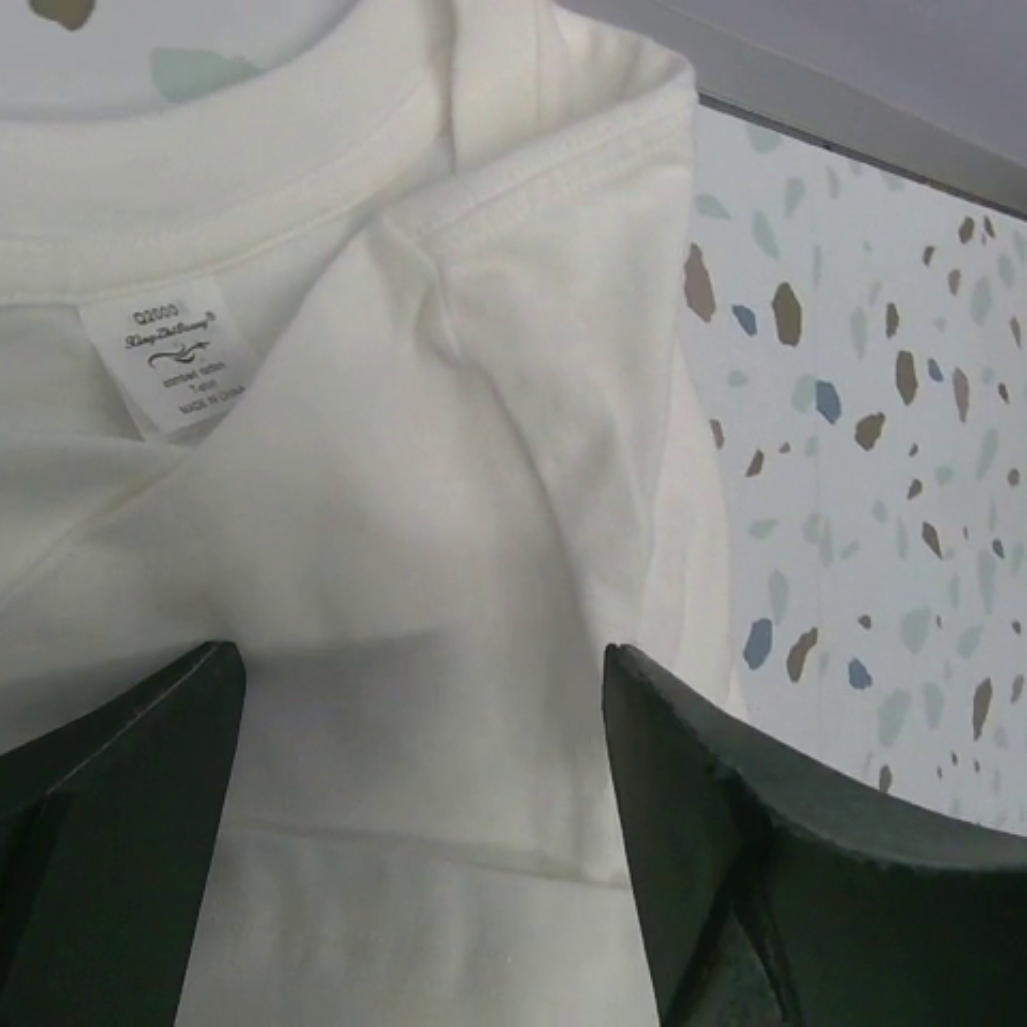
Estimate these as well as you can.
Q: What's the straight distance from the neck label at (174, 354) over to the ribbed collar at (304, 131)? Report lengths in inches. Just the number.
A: 2.1
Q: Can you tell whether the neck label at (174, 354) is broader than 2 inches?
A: No.
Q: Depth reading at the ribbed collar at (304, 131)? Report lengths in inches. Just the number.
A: 6.4
